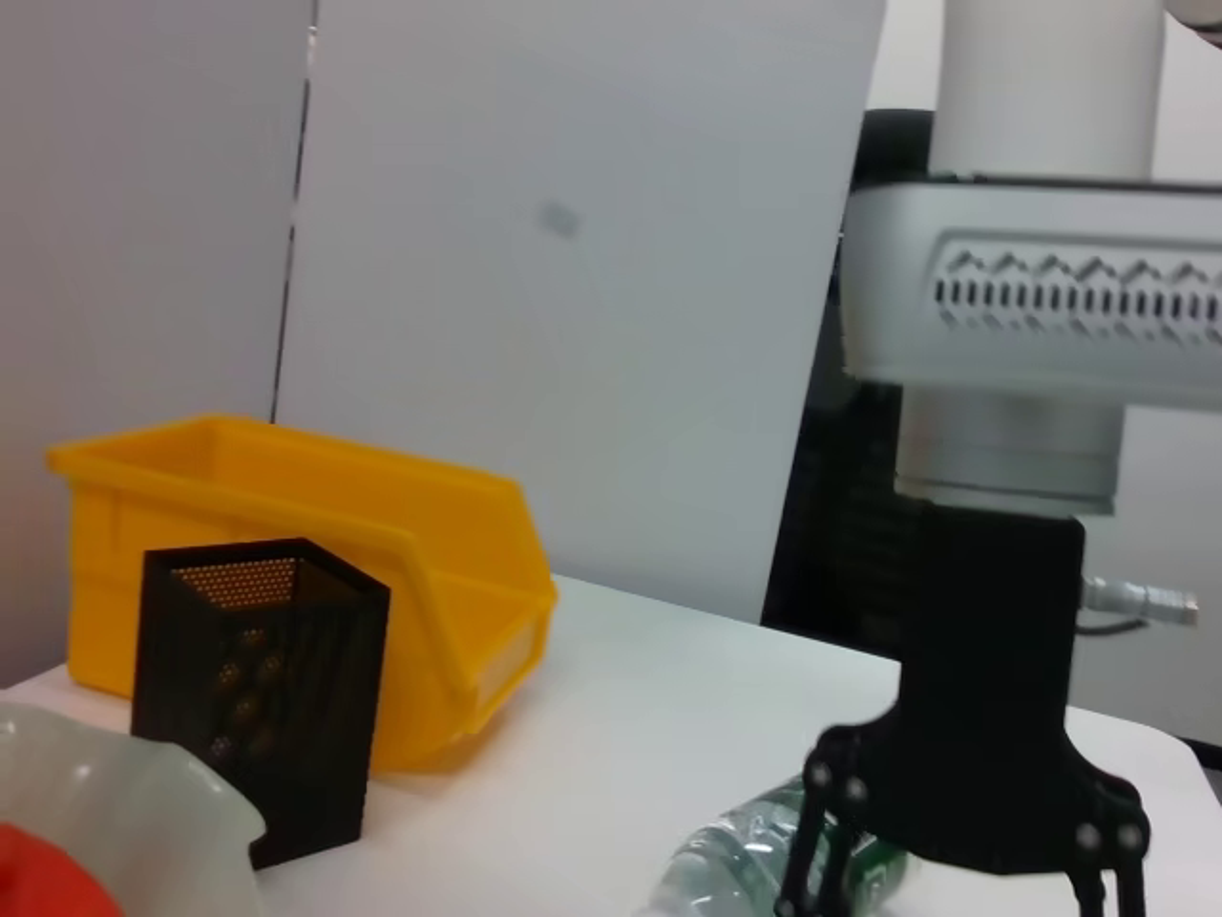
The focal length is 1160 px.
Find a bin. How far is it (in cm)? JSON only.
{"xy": [325, 535], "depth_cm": 50.8}
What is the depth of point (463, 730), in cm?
52.1
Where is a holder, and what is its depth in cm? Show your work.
Pixel: (260, 696)
Edges: (132, 693), (377, 712)
Span in the image = sqrt((377 - 132)**2 + (712 - 693)**2) = 246 px
Real span ~ 9.5 cm
Distance from the camera = focal length * real span / span in the image = 1160 * 9.5 / 246 = 44.8 cm
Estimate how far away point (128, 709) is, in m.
0.554
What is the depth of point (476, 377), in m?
0.877
